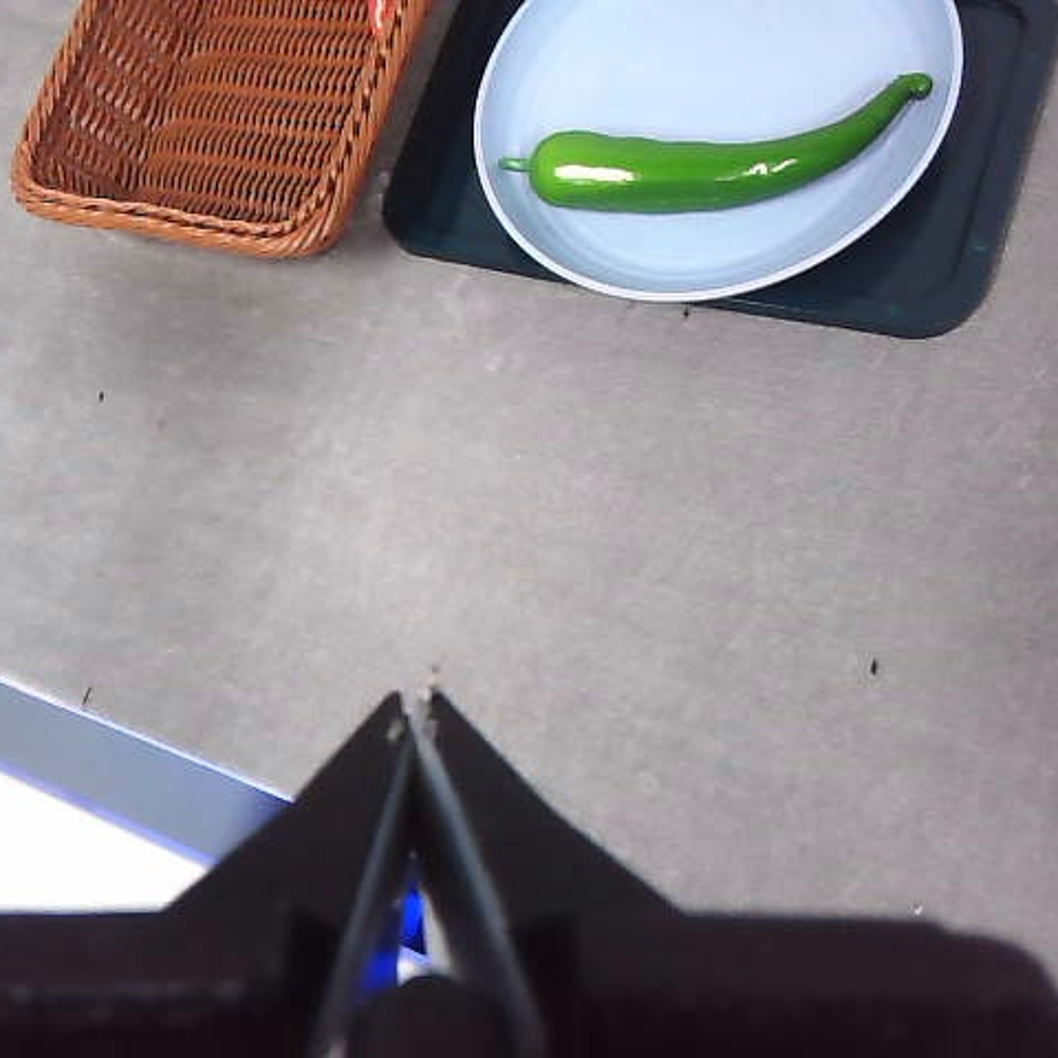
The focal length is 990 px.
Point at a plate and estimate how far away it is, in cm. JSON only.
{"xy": [574, 91], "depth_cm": 46.4}
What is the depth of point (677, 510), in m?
0.411
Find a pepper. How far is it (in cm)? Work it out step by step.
Position in the image: (710, 168)
Endpoints: (532, 188), (882, 130)
Size in the image = √((882 - 532)² + (188 - 130)²) = 355 px
True size ≈ 14.1 cm
Depth = focal length × true size / size in the image = 990 × 14.1 / 355 = 39.3 cm
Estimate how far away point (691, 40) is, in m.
0.453
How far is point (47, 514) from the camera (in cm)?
52.0
